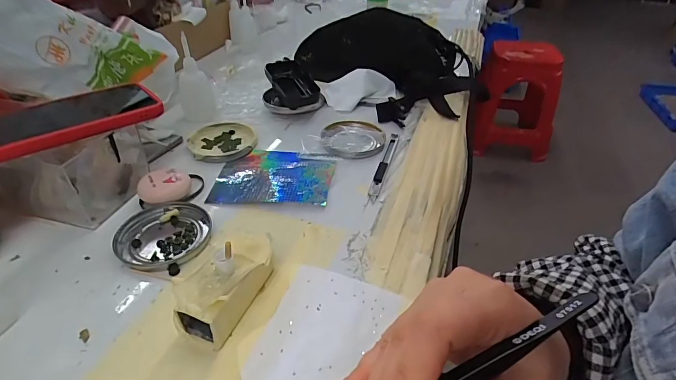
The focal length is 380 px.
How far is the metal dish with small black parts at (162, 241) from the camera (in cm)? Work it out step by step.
Edge pixels: (112, 249), (212, 225)
Actual span ≈ 9.1 cm
Span in the image = √((212 - 112)² + (249 - 225)²) = 103 px
Distance from the camera = focal length · actual span / span in the image = 380 · 9.1 / 103 = 33.6 cm
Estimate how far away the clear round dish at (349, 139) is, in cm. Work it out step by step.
Edge pixels: (320, 139), (386, 139)
Actual span ≈ 8.2 cm
Span in the image = 386 - 320 = 66 px
Distance from the camera = focal length · actual span / span in the image = 380 · 8.2 / 66 = 47.2 cm
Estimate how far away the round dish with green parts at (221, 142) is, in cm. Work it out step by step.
Edge pixels: (187, 146), (257, 137)
Actual span ≈ 8.7 cm
Span in the image = √((257 - 187)² + (146 - 137)²) = 71 px
Distance from the camera = focal length · actual span / span in the image = 380 · 8.7 / 71 = 46.6 cm
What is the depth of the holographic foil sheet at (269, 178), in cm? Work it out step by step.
Edge pixels: (217, 176), (332, 179)
Actual span ≈ 12.6 cm
Span in the image = √((332 - 217)² + (179 - 176)²) = 115 px
Distance from the camera = focal length · actual span / span in the image = 380 · 12.6 / 115 = 41.6 cm
